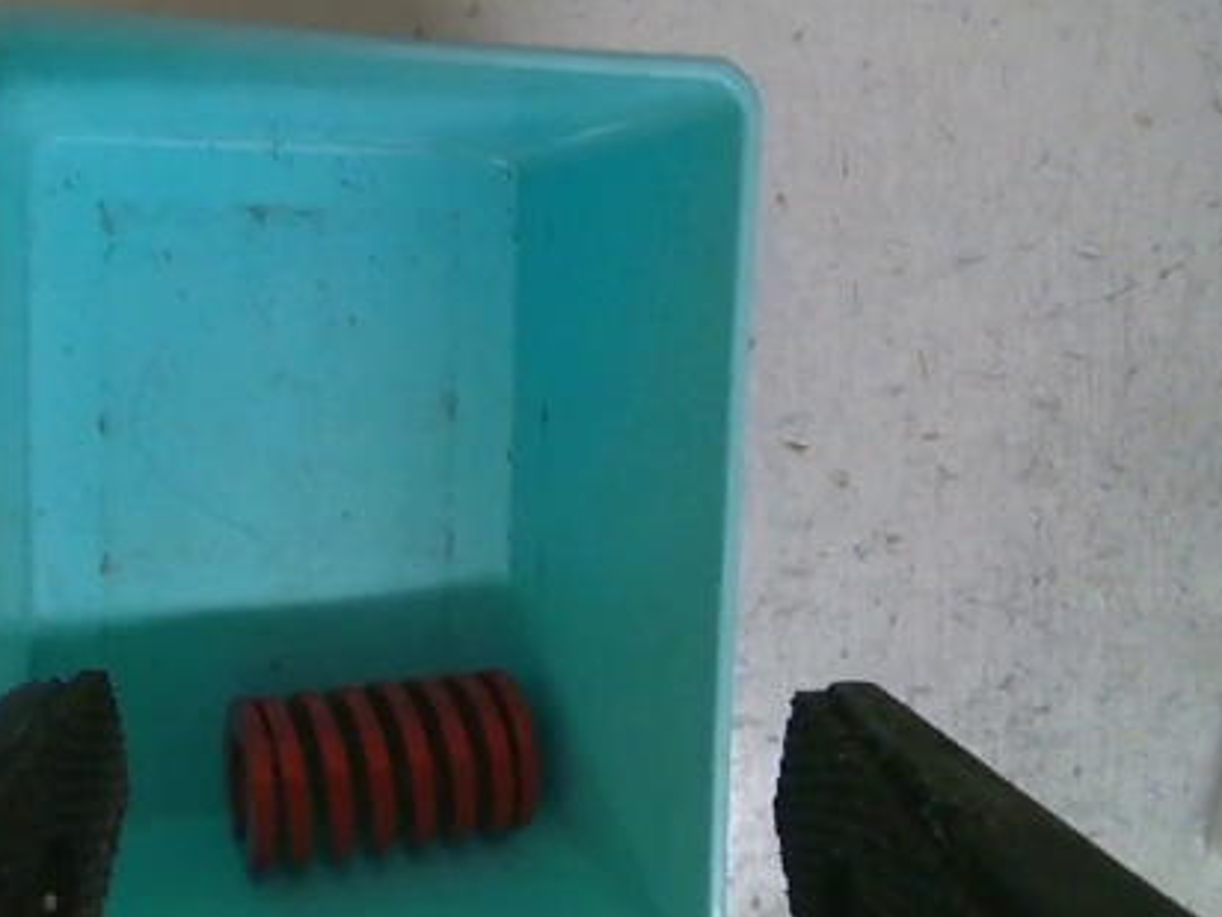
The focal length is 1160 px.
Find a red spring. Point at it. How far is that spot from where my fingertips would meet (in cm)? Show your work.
Where the fingertips would meet: at (463, 747), depth ≈ 9.5 cm
Red spring: at (425, 758), depth ≈ 20.1 cm
Ahead = object depth − fingertip depth = 20.1 − 9.5 = 10.6 cm
Right of the fingertips ≈ -0.6 cm
Down from the fingertips ≈ 3.9 cm
Total distance = √(ahead² + right² + down²) = √(10.6² + (-0.6)² + 3.9²) = 11.3 cm
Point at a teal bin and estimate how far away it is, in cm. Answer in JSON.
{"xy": [354, 339], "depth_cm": 21.8}
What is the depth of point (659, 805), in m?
0.188
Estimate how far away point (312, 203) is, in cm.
21.3
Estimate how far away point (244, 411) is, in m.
0.213
